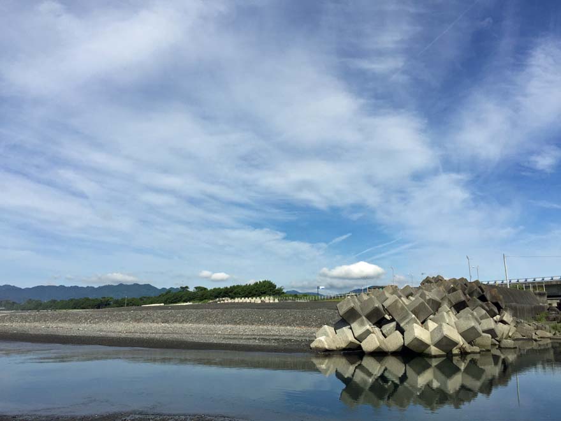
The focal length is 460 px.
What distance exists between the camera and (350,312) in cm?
2084

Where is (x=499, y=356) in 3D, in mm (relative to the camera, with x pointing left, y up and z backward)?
(-9726, -6498, -20266)

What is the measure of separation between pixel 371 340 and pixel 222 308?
2642cm

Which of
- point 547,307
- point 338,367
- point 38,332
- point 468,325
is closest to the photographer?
point 338,367

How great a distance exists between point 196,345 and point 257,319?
33.4ft

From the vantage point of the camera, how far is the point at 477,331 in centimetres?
2016

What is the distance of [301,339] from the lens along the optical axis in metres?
26.5

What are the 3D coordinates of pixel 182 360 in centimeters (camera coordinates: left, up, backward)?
(417, -636, -1942)

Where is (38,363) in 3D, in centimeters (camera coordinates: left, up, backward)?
(978, -620, -1844)

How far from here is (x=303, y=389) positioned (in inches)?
512

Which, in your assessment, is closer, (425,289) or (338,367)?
(338,367)

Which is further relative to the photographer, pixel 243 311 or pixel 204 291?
pixel 204 291

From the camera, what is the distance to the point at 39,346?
26.5 meters

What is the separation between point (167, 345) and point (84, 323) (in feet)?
62.8

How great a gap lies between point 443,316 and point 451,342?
1.34m

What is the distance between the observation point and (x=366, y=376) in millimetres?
15094

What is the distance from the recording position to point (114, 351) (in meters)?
23.3

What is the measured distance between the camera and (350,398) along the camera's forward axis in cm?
1183

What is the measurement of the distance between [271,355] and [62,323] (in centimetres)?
2916

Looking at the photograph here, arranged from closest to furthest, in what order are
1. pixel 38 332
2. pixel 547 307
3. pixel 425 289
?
1. pixel 425 289
2. pixel 38 332
3. pixel 547 307

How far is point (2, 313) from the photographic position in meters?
58.6

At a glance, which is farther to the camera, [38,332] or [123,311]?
[123,311]

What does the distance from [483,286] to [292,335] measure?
485 inches
